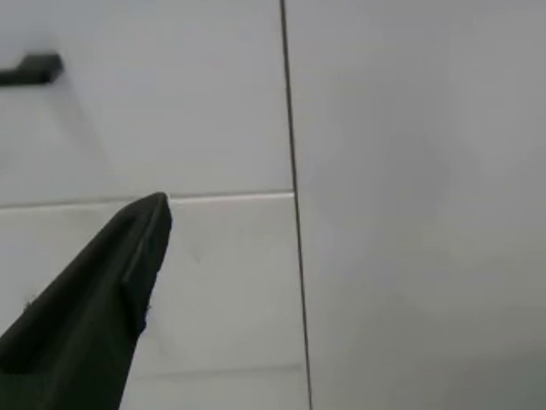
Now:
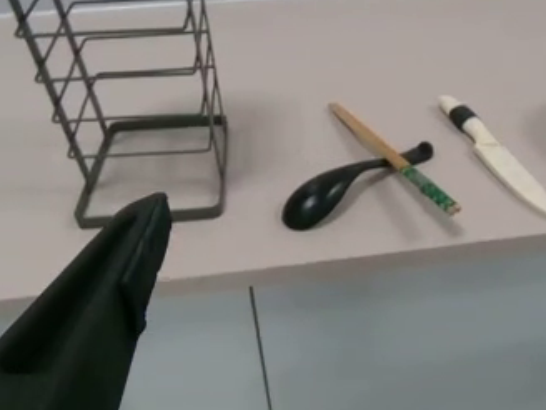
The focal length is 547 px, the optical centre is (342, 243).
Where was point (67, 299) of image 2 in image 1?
on the gripper
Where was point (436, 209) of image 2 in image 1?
out of view
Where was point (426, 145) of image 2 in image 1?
out of view
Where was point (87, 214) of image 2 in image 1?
out of view
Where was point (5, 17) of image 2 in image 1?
out of view
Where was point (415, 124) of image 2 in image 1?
out of view
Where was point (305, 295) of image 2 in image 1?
out of view
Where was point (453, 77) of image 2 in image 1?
out of view
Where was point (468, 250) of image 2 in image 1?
out of view
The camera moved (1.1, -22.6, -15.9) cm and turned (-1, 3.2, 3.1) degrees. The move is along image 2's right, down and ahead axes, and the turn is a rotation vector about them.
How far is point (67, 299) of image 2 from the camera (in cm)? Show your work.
In image 1: it moves with the camera, so can't triangulate
Depth ≈ 9.3 cm
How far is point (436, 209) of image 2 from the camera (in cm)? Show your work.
In image 1: out of view, so can't triangulate
Depth ≈ 44.7 cm
